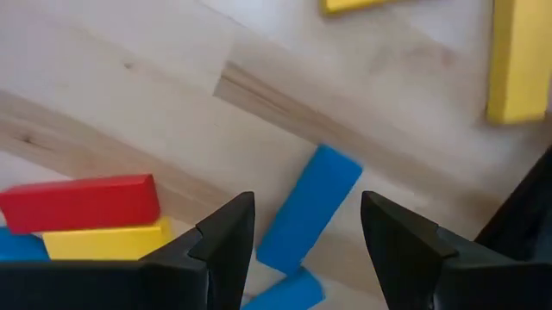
relative position of the yellow block at (109, 243) wrt fingertips in gripper coords
Report lengths in centimetres.
left: 12.0 centimeters, down: 5.8 centimeters, forward: 5.0 centimeters

Left/right offset of the blue block at (307, 207) with respect to the end effector in centimetres?
right: 0.7 centimeters

What lateral offset separates the red block at (82, 204) from the gripper's fingertips in centimetres?
left: 13.1 centimeters

What advance is still needed to bring the fingertips level with the red block at (82, 204) in centimetres?
5.1 centimeters

